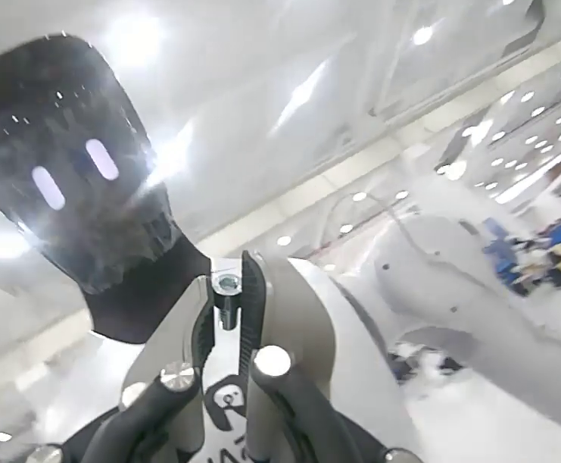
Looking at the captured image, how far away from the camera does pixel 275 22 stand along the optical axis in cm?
371.7

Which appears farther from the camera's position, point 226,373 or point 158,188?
point 158,188

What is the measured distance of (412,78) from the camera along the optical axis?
210.71 inches

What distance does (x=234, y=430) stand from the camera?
0.21 metres

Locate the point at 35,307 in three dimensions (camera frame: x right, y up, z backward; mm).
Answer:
(-3181, -946, -4205)

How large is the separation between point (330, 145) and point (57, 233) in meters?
5.37

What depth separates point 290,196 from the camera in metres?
5.45

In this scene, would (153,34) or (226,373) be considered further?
(153,34)

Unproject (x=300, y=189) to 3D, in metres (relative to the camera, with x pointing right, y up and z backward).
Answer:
(0.320, 0.629, -5.493)

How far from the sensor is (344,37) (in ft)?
14.11

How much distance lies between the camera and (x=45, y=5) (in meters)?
2.33

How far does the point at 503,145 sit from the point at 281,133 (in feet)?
10.87

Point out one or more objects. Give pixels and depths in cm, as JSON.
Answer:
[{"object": "small bolt", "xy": [225, 300], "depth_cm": 11.5}]

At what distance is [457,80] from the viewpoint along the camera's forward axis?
5.96 metres

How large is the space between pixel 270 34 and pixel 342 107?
1591 mm

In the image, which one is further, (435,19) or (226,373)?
(435,19)

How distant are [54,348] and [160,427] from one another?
213.52 inches

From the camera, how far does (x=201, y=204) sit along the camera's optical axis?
486.5 centimetres
